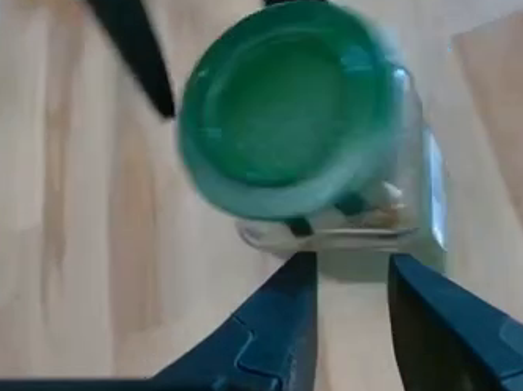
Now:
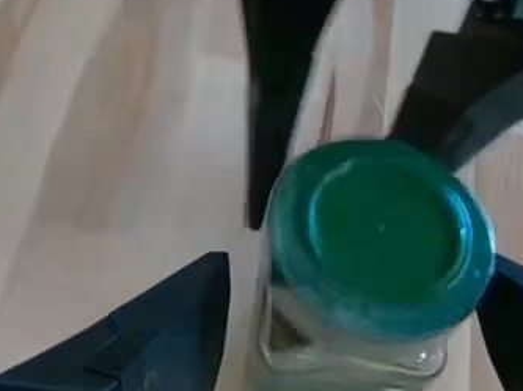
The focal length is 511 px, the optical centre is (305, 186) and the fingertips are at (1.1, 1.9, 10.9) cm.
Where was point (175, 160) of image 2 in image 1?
[191, 235]
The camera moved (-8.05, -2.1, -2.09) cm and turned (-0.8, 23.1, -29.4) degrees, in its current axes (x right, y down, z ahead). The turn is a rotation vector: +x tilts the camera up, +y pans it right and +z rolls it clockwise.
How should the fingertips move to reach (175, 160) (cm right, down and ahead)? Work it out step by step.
In image 1: (191, 235)
Lens distortion: small
Corrected for the turn = (191, 235) rotated by (0.8, -23.1, 29.4) degrees = (-62, 103)
Disparity in x = -62 − 175 = -237 px
Pixels from centre = -62 − 305 = -367 px
Depth = (focal length × move right − pixels from centre × move ahead) / disparity = (511 × (-8.05) − (-367) × (-2.09)) / (-237) = (-4113.55 − 767.03) / (-237) = -4880.58 / (-237) = 20.6 cm
Right of the camera = (x − centre x) × depth / focal length = (175 − 305) × 20.6 / 511 = -5.2 cm
Down from the camera = (y − centre y) × depth / focal length = (160 − 186) × 20.6 / 511 = -1.0 cm
Offset = (right, down, depth) − fingertips = (-5.2, -1.0, 20.6) − (1.1, 1.9, 10.9) = (-6.3, -2.9, 9.7) cm
Would the fingertips close on that exact spot? no
